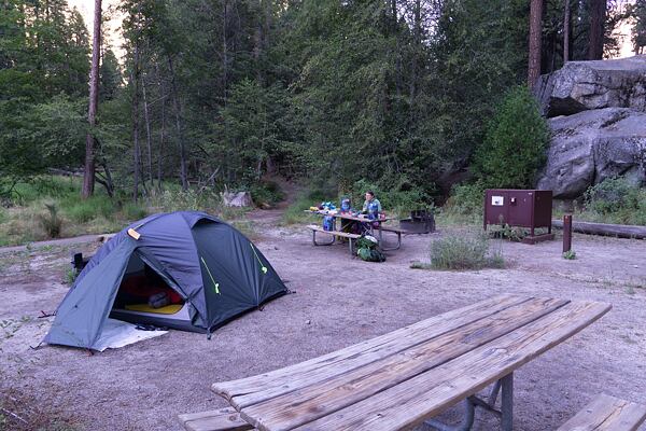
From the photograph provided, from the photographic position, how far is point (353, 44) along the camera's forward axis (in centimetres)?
1716

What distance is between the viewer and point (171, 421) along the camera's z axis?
3.35 m

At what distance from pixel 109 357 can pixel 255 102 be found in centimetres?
2009

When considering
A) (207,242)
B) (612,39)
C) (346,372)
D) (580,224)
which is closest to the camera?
(346,372)

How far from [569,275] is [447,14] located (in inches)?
482

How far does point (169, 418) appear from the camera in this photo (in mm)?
3400

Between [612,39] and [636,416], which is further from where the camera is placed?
[612,39]

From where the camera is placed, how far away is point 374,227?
10164mm

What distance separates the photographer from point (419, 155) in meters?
17.6

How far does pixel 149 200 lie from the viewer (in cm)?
1658

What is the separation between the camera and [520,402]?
350 cm

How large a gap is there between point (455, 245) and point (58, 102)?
14163 millimetres

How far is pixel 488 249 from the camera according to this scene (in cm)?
921

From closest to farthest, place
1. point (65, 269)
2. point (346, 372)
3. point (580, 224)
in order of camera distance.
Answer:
point (346, 372) → point (65, 269) → point (580, 224)

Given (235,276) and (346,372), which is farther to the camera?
(235,276)

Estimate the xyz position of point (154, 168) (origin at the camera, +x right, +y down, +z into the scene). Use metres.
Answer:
(-8.24, -2.29, 24.39)

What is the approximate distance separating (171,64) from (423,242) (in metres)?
15.6

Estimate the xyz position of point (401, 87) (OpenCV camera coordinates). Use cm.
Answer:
(275, -450, 1759)

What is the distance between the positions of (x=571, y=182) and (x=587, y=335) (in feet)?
37.0

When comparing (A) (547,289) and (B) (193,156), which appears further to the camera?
(B) (193,156)

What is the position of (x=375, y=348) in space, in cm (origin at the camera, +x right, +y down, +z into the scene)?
(25, 64, 238)

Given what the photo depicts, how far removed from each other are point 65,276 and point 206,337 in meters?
4.64

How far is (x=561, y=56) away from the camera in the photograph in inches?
946
